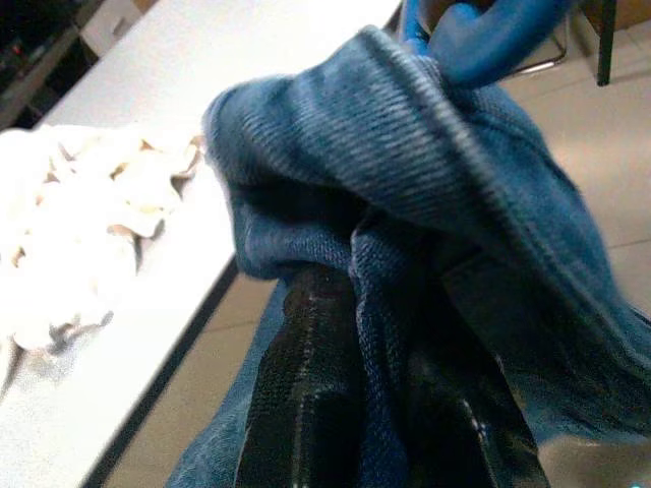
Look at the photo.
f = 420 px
> how far away is the spot at pixel x=155, y=377 from the camera in this shot
Measure in m.
0.291 m.
> how far away is the spot at pixel x=64, y=214 from the camera in this shot
Measure in m.
0.401 m.
> how far away is the spot at pixel x=192, y=262 from the camera in this shot
Measure in m.
0.338 m.
> how far away is the spot at pixel x=456, y=348 from the camera in this shot
Measure in m.
0.062 m.
> how far away is the spot at pixel x=405, y=106 from the camera in this shot
Measure in m.
0.053 m.
> how far away is the spot at pixel x=472, y=284 from the camera in this shot
Measure in m.
0.072 m.
> How far is it from the spot at pixel x=155, y=377 over to the spot at pixel x=456, y=348? Measure in m.
0.279 m.
> What's the camera depth reading for the spot at pixel x=83, y=472? Measure in m.
0.271 m.
